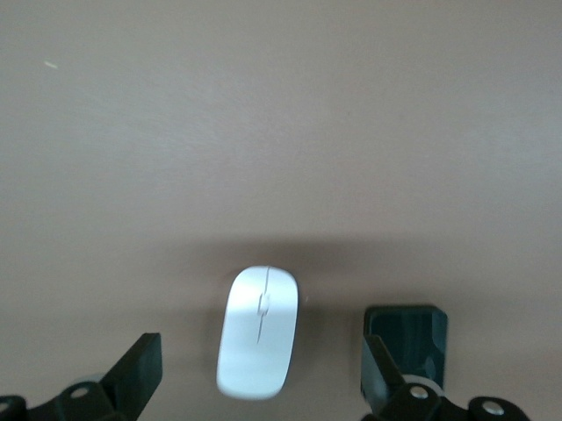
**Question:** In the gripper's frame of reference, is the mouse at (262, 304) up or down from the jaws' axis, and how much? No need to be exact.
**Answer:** down: 2 centimeters

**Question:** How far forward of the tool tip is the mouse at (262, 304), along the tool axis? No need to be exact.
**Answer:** 11 centimeters

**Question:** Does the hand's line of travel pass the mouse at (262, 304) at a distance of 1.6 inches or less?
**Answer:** yes

